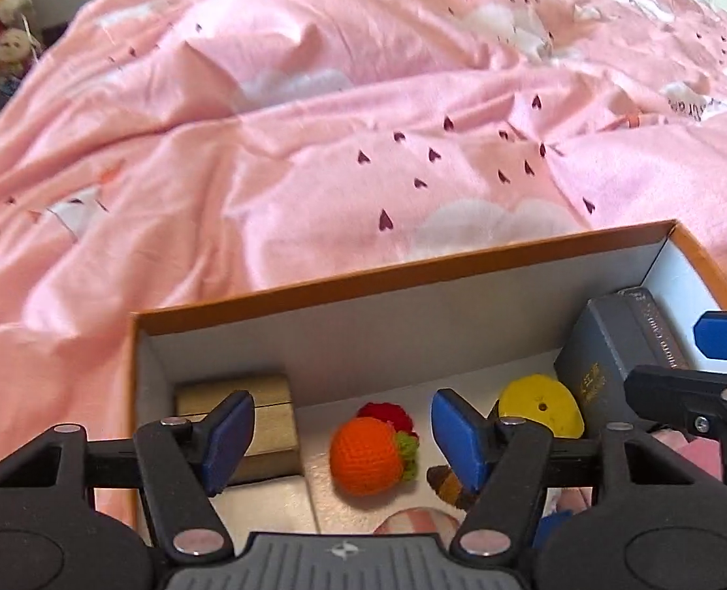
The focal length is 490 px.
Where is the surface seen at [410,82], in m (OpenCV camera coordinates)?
(0.051, -0.224, 0.479)

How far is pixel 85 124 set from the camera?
0.449 meters

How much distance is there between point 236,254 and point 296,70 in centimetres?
27.7

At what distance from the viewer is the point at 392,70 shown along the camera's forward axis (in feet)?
1.681

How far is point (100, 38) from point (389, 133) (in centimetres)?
62.3

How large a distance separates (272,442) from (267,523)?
45 mm

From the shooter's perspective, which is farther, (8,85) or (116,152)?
(8,85)

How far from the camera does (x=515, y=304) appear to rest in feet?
0.850

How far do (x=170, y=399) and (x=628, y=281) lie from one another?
274mm

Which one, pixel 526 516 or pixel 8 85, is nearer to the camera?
pixel 526 516

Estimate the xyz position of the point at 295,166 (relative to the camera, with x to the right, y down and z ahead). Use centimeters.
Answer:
(-5.8, -11.1, 40.7)

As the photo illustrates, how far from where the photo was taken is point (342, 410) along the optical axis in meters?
0.291

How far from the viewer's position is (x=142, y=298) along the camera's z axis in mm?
301

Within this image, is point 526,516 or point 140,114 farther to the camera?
point 140,114

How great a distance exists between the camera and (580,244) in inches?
9.18

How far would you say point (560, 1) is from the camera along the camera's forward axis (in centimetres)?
71.5

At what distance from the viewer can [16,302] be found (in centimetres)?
29.1

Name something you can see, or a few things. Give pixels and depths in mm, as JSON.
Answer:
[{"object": "orange ball", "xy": [365, 455], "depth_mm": 239}, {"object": "box", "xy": [407, 276], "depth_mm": 218}]
